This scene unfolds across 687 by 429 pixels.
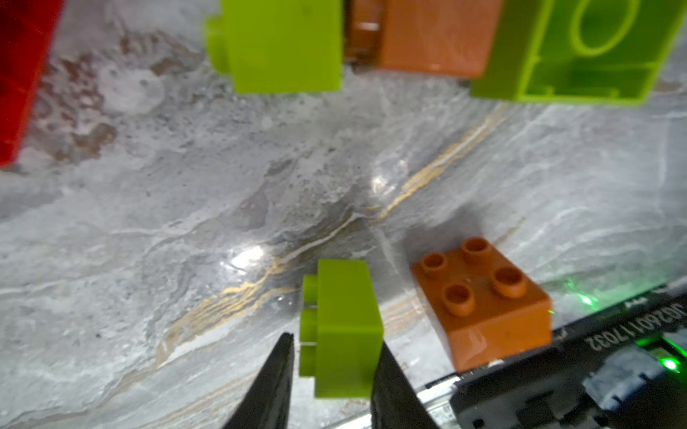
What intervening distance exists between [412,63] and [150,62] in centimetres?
7.0

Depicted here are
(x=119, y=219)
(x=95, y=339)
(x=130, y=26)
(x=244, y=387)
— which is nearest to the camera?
(x=130, y=26)

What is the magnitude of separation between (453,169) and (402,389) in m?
0.066

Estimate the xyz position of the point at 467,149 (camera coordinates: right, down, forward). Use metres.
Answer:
(0.046, -0.019, 0.083)

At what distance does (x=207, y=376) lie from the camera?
119 mm

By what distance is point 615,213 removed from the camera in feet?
0.320

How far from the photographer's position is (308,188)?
0.274 ft

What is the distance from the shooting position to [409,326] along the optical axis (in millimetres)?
115

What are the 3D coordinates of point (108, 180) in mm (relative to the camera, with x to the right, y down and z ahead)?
(-72, -9, 77)

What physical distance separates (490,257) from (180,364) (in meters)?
0.142

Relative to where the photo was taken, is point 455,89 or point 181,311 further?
point 181,311

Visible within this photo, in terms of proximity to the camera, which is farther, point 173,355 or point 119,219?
point 173,355

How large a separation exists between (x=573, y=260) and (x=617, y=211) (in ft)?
0.077

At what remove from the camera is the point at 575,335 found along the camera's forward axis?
125mm

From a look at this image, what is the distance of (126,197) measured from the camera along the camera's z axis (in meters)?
0.080

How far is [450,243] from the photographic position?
9.7 cm

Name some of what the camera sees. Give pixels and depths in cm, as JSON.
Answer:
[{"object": "lime green brick", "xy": [346, 316], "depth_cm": 7.4}, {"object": "table", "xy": [186, 186], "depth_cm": 8.0}, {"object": "orange brick", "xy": [483, 304], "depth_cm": 7.5}]

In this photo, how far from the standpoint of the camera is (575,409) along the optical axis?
12.9cm
